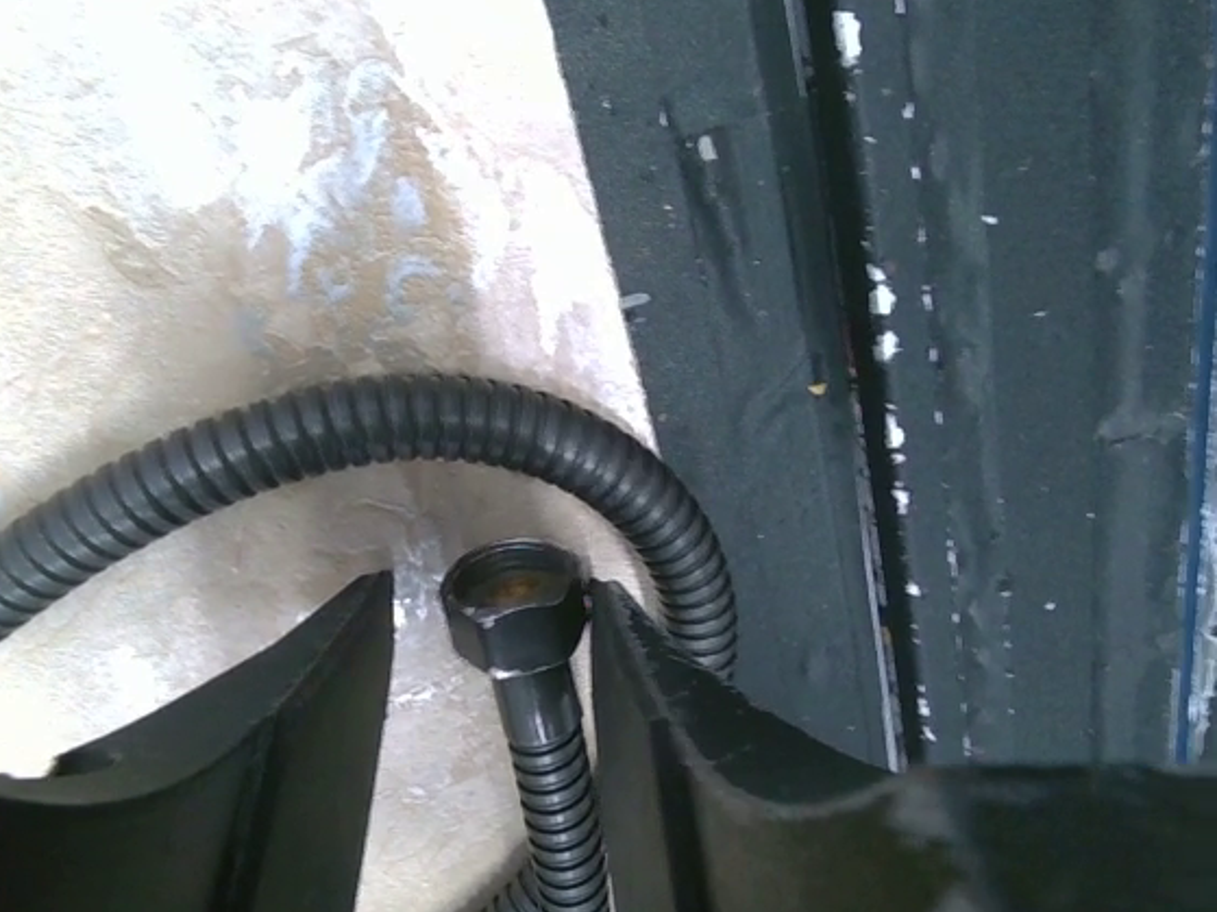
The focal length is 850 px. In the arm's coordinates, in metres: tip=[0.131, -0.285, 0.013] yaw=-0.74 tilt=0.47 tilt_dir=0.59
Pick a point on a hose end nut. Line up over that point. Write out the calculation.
Hose end nut: at (512, 593)
Where the gripper would land: (487, 597)
Offset right in the picture ≈ 0.003 m
Offset up in the picture ≈ 0.006 m
Picture right, in the arm's axes = (cos(yaw), sin(yaw)) = (cos(-0.74), sin(-0.74)) = (0.738, -0.674)
Picture up, in the arm's axes = (-sin(yaw), cos(yaw)) = (0.674, 0.738)
Move = offset right × picture right + offset up × picture up = 0.003 × (0.738, -0.674) + 0.006 × (0.674, 0.738) = (0.006, 0.002) m
New position = tip + move = (0.131, -0.285) + (0.006, 0.002) = (0.137, -0.283) m
Length of the move = √(0.006² + 0.002²) = 0.006 m
Lined up before moving (within 0.02 m)? 0.006 < 0.02, so yes
